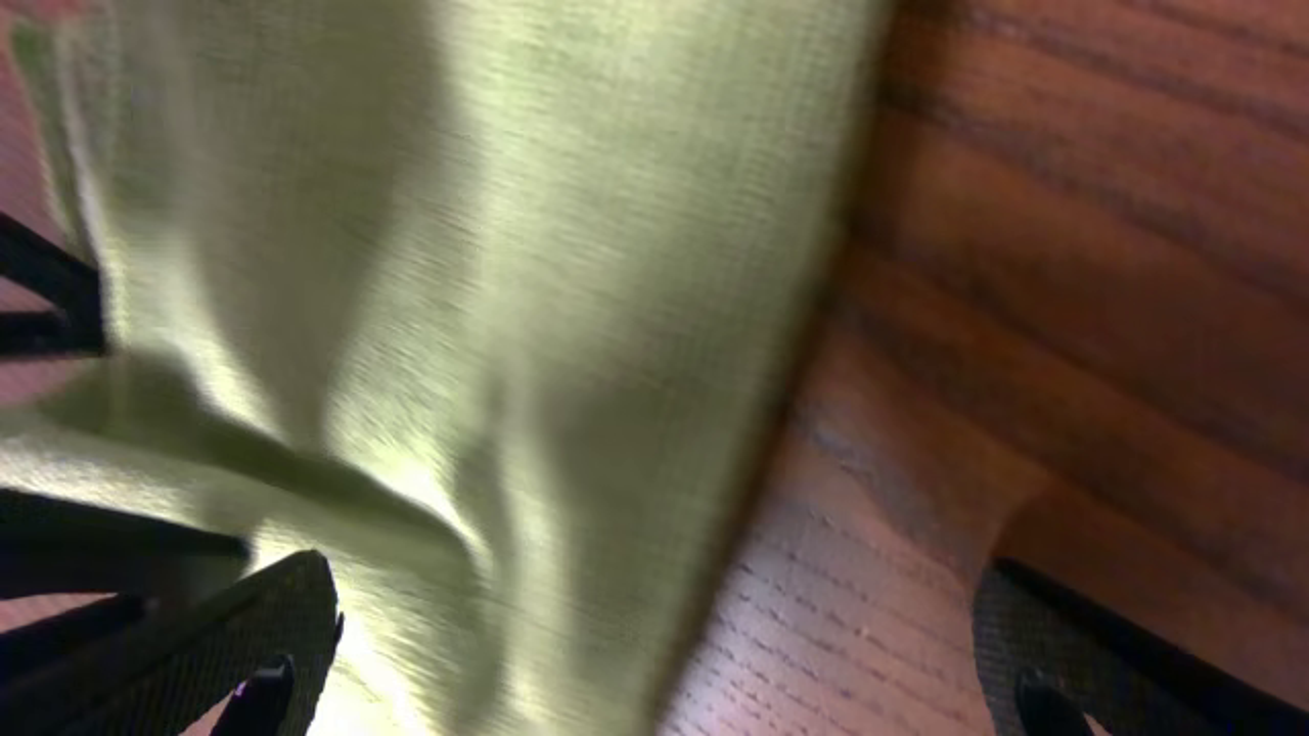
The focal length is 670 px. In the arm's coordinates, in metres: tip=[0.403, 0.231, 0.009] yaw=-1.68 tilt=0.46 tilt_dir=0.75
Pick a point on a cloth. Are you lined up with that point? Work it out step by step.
Cloth: pixel (453, 215)
Going straight down, the gripper lands at: (687, 557)
Gap right in the image ≈ -0.044 m
Gap up in the image ≈ 0.058 m
Image right, in the arm's axes = (cos(yaw), sin(yaw)) = (cos(-1.68), sin(-1.68)) = (-0.109, -0.994)
Image up, in the arm's axes = (-sin(yaw), cos(yaw)) = (0.994, -0.109)
Move = gap right × image right + gap up × image up = -0.044 × (-0.109, -0.994) + 0.058 × (0.994, -0.109) = (0.062, 0.037) m
Target = tip + move = (0.403, 0.231) + (0.062, 0.037) = (0.465, 0.268) m
Distance to move = √(0.062² + 0.037²) = 0.072 m
Lined up (within 0.02 m)? 0.072 ≥ 0.02, so no
